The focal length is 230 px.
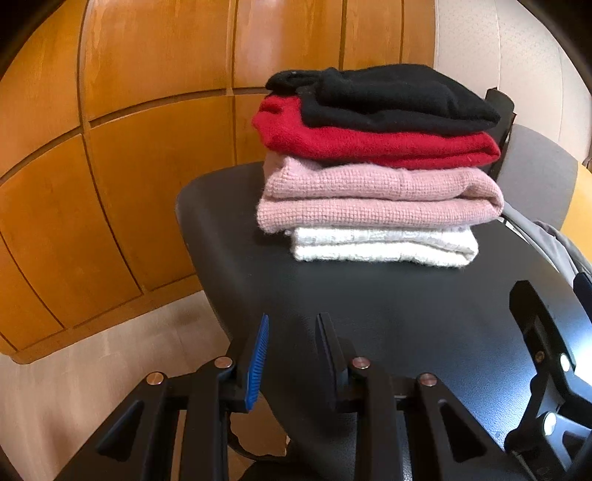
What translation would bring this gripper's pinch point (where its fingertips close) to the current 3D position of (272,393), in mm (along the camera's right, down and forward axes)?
(-13, 61, 12)

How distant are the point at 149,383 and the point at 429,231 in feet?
0.84

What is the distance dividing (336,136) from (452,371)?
0.730 feet

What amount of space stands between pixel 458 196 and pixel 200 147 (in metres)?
0.61

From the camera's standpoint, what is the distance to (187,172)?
0.57 meters

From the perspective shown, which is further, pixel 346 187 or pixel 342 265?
pixel 342 265

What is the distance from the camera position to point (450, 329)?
0.17 meters

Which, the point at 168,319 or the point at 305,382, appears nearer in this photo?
the point at 305,382

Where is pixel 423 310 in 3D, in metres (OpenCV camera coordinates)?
(0.127, 0.050, 0.190)

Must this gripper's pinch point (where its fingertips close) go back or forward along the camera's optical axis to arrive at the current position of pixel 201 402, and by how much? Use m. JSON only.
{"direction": "back", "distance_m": 0.073}

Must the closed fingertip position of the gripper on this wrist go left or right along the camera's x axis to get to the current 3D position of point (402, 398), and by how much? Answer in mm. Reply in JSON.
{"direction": "right", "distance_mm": 40}

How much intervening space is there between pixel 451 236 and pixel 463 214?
1.36 inches

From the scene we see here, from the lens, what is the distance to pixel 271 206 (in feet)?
0.67

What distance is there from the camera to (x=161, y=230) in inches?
24.83

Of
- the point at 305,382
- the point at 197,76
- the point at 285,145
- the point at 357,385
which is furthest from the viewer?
the point at 197,76

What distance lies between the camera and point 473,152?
0.16 m

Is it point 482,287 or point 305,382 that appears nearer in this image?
point 305,382

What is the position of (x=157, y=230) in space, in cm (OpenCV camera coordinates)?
(-41.5, -8.9, 62.4)

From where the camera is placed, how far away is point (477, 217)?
181 millimetres

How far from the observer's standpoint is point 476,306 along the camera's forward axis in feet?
0.62

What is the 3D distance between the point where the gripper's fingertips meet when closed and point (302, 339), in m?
0.05

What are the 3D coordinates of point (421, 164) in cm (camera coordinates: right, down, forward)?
(12.4, -8.9, 17.7)

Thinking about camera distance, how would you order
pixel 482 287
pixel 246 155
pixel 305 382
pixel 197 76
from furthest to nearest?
pixel 246 155 > pixel 197 76 > pixel 482 287 > pixel 305 382

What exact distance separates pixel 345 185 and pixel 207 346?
79.2cm

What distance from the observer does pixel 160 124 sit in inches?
17.19

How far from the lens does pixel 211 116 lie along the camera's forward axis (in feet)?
1.65

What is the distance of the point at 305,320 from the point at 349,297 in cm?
4.9
